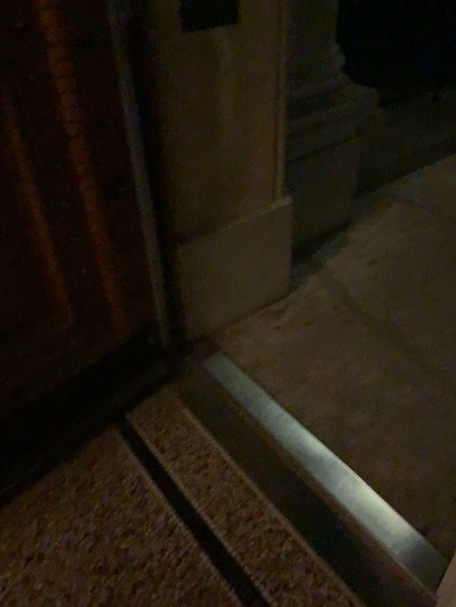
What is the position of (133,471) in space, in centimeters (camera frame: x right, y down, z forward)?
(-30, 56, 160)

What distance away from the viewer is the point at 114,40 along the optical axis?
128 cm

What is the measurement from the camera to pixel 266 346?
6.80 feet

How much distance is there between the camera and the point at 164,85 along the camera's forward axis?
150 centimetres

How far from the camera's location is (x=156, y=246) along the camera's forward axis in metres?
1.72

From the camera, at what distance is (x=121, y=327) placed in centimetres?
166

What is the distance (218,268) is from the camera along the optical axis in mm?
1973

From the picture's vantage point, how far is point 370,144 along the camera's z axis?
10.2ft

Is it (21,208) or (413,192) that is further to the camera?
(413,192)

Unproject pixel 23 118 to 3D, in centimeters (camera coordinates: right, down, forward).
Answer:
(-47, -41, 117)

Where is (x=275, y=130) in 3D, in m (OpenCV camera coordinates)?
(0.18, -0.62, 1.88)

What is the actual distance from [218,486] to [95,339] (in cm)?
60

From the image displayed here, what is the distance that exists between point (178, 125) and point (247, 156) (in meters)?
0.34

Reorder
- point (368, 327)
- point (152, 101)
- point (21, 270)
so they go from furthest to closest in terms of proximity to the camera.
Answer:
point (368, 327) → point (152, 101) → point (21, 270)

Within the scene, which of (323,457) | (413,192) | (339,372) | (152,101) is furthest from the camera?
(413,192)

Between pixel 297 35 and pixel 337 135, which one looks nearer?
pixel 297 35

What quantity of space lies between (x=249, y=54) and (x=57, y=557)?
1615 mm

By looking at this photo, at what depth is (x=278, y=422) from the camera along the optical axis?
174cm

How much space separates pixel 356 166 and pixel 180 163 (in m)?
1.63

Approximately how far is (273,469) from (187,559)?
367mm

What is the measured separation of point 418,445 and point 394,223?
1.56 metres

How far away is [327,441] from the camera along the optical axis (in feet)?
5.48

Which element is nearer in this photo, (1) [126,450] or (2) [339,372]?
(1) [126,450]
